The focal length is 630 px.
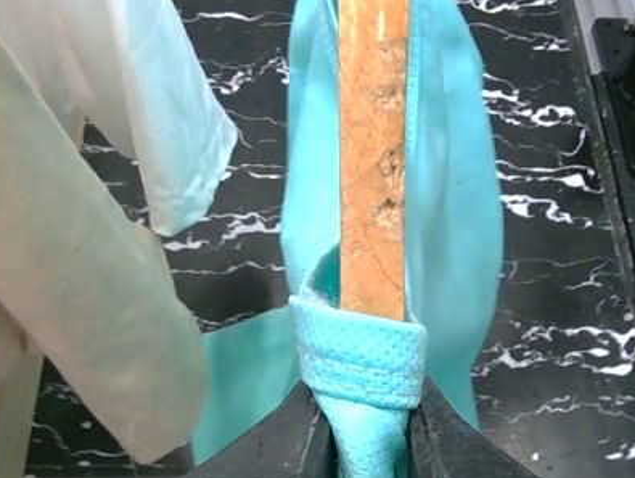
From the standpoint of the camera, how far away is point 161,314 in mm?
283

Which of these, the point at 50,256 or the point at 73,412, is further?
the point at 73,412

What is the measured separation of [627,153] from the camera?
554 millimetres

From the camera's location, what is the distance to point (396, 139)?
0.323 feet

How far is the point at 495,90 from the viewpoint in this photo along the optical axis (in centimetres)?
60.5

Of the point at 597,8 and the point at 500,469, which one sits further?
the point at 597,8

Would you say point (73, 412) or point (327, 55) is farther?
point (73, 412)

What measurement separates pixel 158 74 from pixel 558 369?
0.34m

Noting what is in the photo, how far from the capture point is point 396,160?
0.10 m

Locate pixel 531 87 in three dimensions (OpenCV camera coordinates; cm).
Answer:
(20.8, -14.6, 60.8)

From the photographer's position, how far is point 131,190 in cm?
55.0

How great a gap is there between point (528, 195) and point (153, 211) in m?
0.34

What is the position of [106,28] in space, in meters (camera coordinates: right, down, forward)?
(-0.086, -0.087, 0.279)

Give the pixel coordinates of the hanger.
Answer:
(373, 118)

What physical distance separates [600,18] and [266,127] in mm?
366

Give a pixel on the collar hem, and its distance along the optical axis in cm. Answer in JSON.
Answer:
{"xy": [360, 359], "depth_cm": 9.8}

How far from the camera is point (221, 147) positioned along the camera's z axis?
37.7cm

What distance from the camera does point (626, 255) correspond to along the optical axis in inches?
20.10

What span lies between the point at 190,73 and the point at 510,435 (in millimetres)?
316
